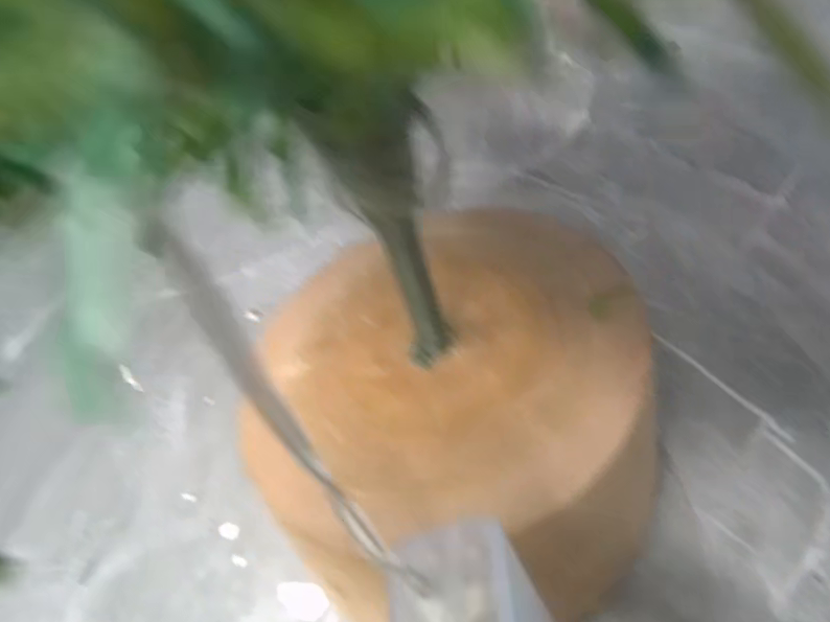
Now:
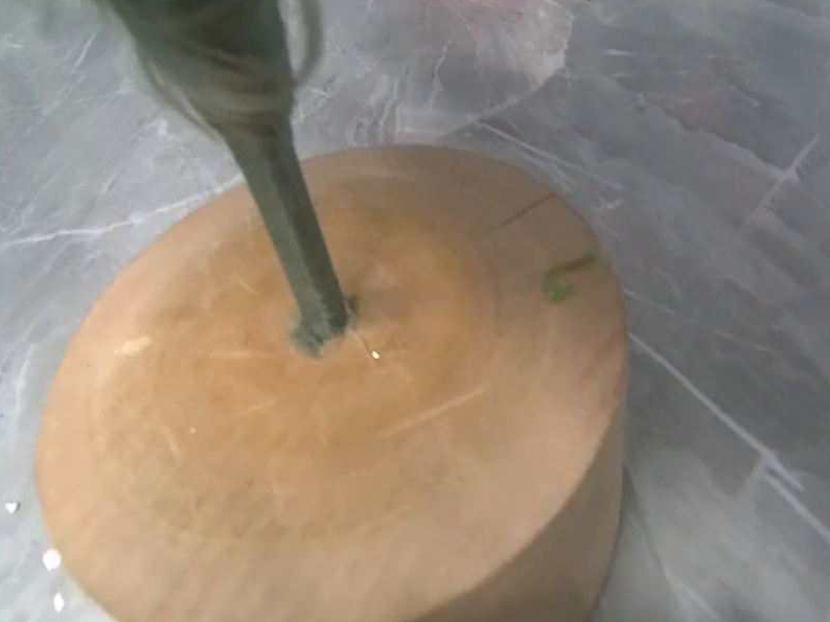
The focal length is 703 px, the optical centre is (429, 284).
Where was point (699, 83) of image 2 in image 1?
[702, 128]
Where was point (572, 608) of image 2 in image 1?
[625, 530]
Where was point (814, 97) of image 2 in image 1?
[797, 135]
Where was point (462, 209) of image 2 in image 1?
[523, 250]
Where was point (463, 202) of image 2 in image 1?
[524, 244]
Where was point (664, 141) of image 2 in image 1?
[675, 180]
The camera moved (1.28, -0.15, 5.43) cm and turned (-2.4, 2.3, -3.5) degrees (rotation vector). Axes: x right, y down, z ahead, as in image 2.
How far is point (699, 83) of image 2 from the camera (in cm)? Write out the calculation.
In image 1: (702, 128)
Lens distortion: small, but non-square pixels can throw off triangulation
Depth ≈ 25.3 cm
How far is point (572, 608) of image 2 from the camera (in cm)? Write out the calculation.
In image 1: (625, 530)
Lens distortion: small, but non-square pixels can throw off triangulation
Depth ≈ 12.6 cm
